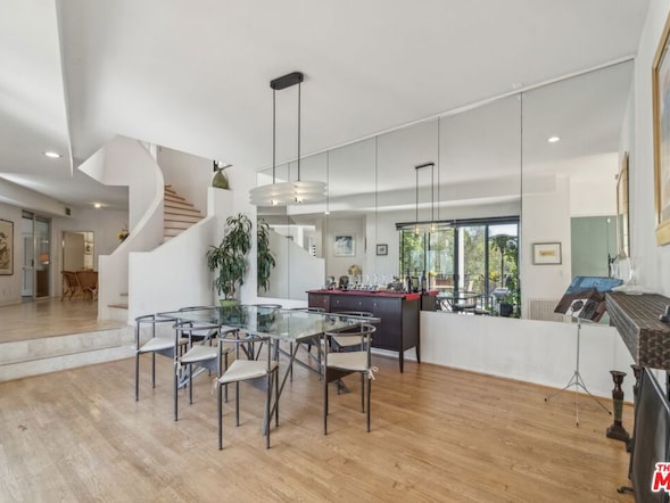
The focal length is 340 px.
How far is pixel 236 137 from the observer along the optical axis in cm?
482

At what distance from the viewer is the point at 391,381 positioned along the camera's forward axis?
11.9ft

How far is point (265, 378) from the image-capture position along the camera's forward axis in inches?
101

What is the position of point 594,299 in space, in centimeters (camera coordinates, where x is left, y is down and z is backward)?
(-197, 37, -252)

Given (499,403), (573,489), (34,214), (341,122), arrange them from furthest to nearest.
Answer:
(34,214) > (341,122) > (499,403) > (573,489)

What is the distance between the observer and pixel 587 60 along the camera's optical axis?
2.93 metres

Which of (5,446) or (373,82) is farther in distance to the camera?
(373,82)

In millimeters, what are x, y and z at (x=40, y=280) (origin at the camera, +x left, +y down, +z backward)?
(7897, 777, -9363)

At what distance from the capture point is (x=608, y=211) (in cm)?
325

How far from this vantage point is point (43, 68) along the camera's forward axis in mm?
2762

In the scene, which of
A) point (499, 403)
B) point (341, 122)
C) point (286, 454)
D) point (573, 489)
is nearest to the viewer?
point (573, 489)

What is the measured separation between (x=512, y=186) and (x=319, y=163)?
289 centimetres

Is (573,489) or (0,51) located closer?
(573,489)

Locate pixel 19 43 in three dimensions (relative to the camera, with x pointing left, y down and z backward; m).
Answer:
(2.21, -1.46, -2.45)

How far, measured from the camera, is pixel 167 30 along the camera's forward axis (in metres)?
2.59

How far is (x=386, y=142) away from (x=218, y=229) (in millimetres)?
3557

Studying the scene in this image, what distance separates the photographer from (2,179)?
7129mm

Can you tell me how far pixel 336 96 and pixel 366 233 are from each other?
6.86ft

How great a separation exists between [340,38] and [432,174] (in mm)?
2775

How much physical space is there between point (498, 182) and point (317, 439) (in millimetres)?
3867

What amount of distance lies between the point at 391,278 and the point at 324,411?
258 cm

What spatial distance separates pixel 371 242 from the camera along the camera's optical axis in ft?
16.5

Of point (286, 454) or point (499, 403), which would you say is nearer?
point (286, 454)
